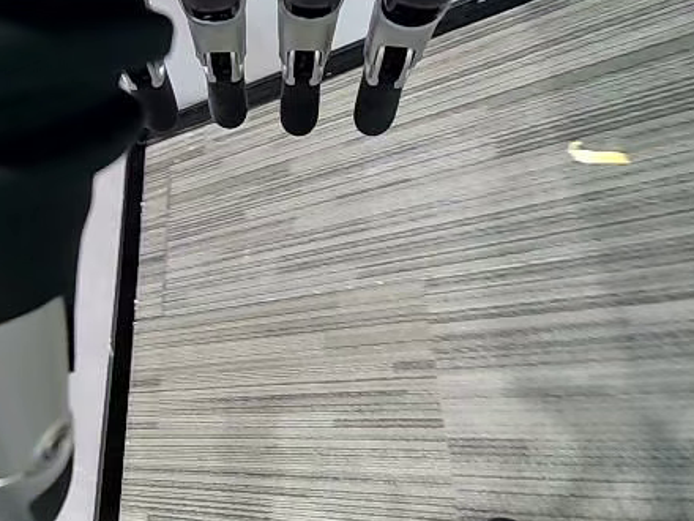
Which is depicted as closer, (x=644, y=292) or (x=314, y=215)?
(x=644, y=292)

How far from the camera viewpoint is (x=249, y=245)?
806 millimetres

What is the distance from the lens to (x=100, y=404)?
804 mm

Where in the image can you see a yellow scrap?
(598, 155)

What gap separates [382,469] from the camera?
2.126 ft

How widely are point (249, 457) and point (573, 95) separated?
65.2 cm

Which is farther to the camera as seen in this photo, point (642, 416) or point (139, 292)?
point (139, 292)

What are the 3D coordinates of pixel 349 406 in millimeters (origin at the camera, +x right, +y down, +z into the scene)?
(0, 194, 681)

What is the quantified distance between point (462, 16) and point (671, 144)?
1.074 ft

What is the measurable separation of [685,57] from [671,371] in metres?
0.372

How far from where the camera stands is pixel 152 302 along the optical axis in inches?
33.22

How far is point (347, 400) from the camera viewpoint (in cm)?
68.4

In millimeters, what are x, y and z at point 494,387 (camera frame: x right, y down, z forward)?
(168, 148, 630)

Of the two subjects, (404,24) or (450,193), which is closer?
(404,24)

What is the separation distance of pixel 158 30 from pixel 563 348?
62.8 cm

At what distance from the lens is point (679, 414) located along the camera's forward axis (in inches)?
22.60

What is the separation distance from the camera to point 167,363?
0.796 meters

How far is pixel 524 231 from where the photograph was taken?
66.4 cm
